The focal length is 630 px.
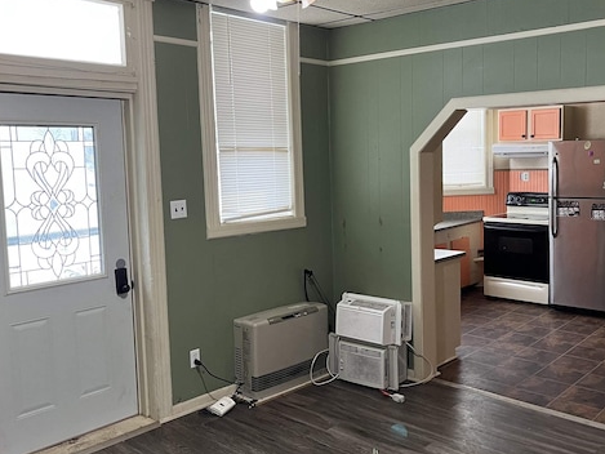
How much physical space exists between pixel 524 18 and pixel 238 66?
6.14 ft

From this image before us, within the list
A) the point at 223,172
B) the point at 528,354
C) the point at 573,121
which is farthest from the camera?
the point at 573,121

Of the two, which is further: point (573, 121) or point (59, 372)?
point (573, 121)

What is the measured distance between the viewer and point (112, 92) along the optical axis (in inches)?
145

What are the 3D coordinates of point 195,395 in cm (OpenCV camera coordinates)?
(-70, 110, 421)

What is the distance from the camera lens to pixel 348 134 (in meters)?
4.81

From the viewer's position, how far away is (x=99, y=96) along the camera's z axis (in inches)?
144

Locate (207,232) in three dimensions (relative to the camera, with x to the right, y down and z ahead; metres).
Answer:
(-0.62, 0.04, 4.17)

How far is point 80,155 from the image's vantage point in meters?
3.66

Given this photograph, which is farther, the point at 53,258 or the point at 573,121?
the point at 573,121

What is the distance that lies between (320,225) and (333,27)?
151 centimetres

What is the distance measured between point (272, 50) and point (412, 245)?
1716mm

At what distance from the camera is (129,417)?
4.03 m

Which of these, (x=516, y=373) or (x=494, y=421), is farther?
(x=516, y=373)

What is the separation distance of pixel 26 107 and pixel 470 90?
105 inches

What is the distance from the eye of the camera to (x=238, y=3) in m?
4.04

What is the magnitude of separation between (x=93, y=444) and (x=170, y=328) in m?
0.78

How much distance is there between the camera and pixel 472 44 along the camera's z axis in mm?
4049

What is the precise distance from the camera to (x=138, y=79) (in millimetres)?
3755

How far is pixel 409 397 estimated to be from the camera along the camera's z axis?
167 inches

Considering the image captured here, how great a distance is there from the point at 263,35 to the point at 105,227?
1753 mm

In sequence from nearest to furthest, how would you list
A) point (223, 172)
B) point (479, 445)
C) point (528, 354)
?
point (479, 445)
point (223, 172)
point (528, 354)

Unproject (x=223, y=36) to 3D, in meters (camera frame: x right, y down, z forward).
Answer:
(-0.52, -1.26, 4.21)
